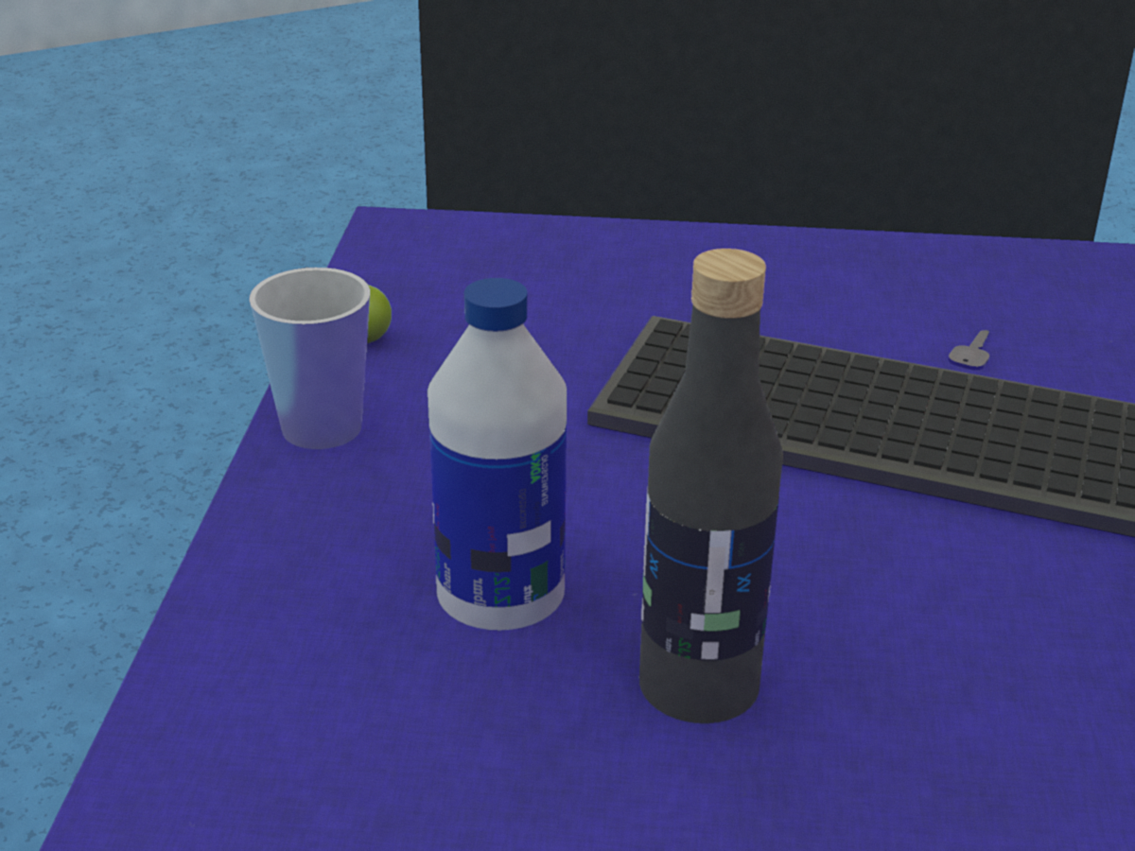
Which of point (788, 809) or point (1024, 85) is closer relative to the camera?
point (788, 809)

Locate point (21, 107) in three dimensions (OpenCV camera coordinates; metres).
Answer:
(-1.100, -0.641, 3.144)

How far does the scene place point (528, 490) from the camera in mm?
765

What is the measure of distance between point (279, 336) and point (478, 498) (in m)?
0.202

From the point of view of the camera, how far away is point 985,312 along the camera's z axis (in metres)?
1.103

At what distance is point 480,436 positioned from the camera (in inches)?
29.30

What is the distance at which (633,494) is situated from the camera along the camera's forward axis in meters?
0.911

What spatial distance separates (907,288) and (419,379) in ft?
1.209

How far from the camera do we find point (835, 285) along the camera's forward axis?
113.7 cm

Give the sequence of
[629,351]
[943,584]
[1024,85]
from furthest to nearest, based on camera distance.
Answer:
[1024,85]
[629,351]
[943,584]

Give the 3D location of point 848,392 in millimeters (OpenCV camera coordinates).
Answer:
(176, -20, 977)

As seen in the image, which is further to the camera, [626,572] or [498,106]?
[498,106]

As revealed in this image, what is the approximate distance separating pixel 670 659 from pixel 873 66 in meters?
0.930

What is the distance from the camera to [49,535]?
6.357ft

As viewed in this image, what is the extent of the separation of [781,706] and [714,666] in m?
0.053

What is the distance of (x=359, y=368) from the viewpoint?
0.933 metres

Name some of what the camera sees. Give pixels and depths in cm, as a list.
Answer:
- cup (314,352): 90.3 cm
- key (970,354): 104.7 cm

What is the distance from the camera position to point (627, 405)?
0.965m
